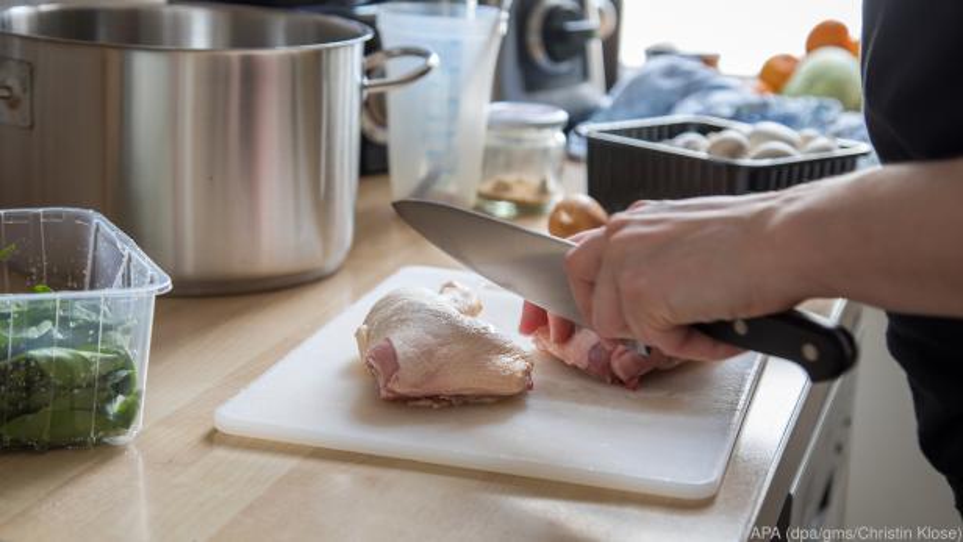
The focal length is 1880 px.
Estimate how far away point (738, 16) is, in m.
2.529
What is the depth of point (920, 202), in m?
1.111
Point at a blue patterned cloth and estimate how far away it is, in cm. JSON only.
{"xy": [716, 102], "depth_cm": 190.9}
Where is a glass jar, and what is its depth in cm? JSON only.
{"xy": [522, 158], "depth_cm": 175.8}
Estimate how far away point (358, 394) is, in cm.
132.9
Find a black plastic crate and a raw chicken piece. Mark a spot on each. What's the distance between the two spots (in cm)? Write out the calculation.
Black plastic crate: pixel (685, 169), depth ~ 164.2 cm
Raw chicken piece: pixel (440, 349), depth ~ 131.9 cm
Gap across the image ~ 25.2 cm
Depth gap = 164.2 - 131.9 = 32.3 cm
Straight-line distance = sqrt(gap across the image**2 + depth gap**2) = sqrt(25.2**2 + 32.3**2) = 41.0 cm
